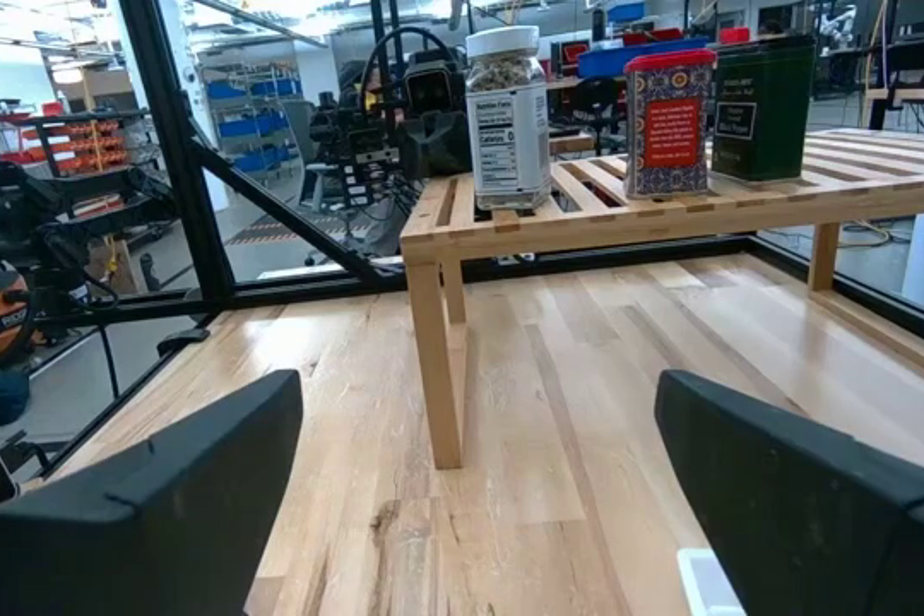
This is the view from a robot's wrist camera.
[request] With an aperture of 9 cm, is the gripper too narrow for the red paprika tin @ [669, 77]?
a: No b: Yes
[reply] a
[request] Which way along the image's horizontal axis does the red paprika tin @ [669, 77] need to go to meet the jar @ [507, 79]? Select left or right.
a: right b: left
[reply] b
[request] quick one: does the white lid move right or left to get to the red paprika tin @ [669, 77]?
a: left b: right
[reply] b
